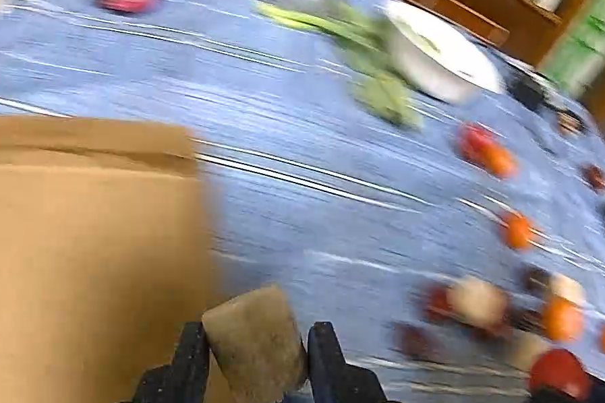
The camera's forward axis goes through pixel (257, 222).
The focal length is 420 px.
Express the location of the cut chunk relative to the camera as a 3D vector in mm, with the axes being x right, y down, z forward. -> [-1, 36, 110]
